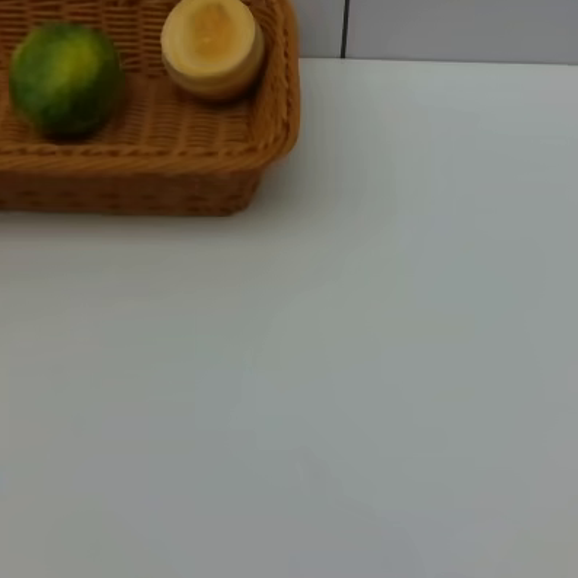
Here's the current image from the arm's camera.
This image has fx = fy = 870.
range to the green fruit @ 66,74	21.1 in
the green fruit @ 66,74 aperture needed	2.7 in
